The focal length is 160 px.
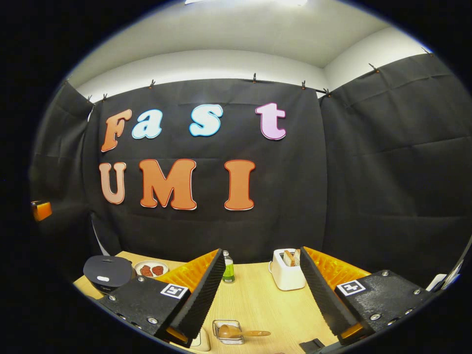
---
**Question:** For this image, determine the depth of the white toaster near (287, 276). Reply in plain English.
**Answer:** Measured from the camera, the white toaster near (287, 276) is 47.9 cm away.

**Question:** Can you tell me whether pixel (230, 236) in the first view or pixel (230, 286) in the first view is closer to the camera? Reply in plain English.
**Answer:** Depth-wise, of pixel (230, 236) in the first view and pixel (230, 286) in the first view, the nearer is pixel (230, 286) in the first view.

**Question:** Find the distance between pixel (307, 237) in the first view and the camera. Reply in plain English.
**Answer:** The camera is separated from pixel (307, 237) in the first view by 87.5 cm.

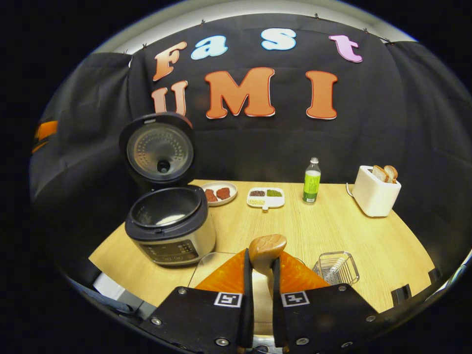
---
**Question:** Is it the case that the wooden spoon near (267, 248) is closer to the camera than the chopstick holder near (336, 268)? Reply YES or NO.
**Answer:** YES

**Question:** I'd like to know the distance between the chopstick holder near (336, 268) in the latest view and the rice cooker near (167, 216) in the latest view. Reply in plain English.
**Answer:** The direct distance between the chopstick holder near (336, 268) in the latest view and the rice cooker near (167, 216) in the latest view works out to 50.5 cm.

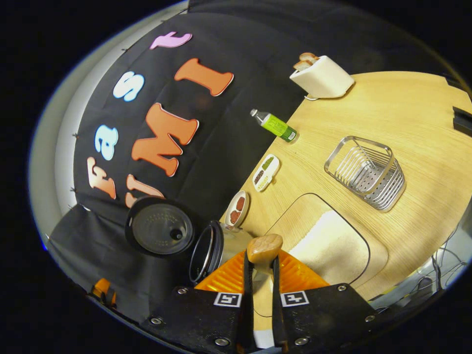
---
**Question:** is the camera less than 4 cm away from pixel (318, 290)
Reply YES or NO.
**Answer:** NO

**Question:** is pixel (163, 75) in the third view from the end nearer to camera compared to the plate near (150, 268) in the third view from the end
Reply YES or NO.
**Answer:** NO

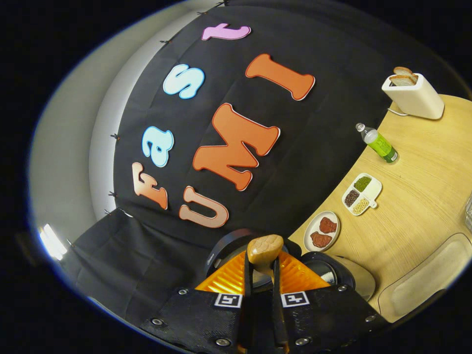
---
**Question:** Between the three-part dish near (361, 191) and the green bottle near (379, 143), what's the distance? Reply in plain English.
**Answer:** The distance from the three-part dish near (361, 191) to the green bottle near (379, 143) is 22.8 cm.

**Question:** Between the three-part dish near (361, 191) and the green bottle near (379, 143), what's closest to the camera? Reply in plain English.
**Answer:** When the three-part dish near (361, 191) and the green bottle near (379, 143) are compared by distance to the camera, the closer is the green bottle.

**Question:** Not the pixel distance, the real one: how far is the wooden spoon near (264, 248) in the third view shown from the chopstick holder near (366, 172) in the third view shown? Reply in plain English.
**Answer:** A straight line from the wooden spoon near (264, 248) in the third view shown to the chopstick holder near (366, 172) in the third view shown would be 25.3 cm long.

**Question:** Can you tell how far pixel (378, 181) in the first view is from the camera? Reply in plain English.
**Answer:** Relative to the camera, pixel (378, 181) in the first view sits at a depth of 53.9 cm.

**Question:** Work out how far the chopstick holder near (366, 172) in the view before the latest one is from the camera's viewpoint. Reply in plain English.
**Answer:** The range from the camera to the chopstick holder near (366, 172) in the view before the latest one is 21.8 cm.

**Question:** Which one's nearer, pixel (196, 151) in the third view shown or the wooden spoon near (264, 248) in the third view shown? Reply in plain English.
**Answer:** Between the wooden spoon near (264, 248) in the third view shown and pixel (196, 151) in the third view shown, the nearer to the camera turns out to be the wooden spoon near (264, 248) in the third view shown.

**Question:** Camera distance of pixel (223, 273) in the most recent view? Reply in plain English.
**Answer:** The camera is separated from pixel (223, 273) in the most recent view by 9.7 cm.

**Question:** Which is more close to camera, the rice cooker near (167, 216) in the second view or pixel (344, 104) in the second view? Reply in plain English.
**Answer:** In the comparison between the rice cooker near (167, 216) in the second view and pixel (344, 104) in the second view, the closer to the camera is the rice cooker near (167, 216) in the second view.

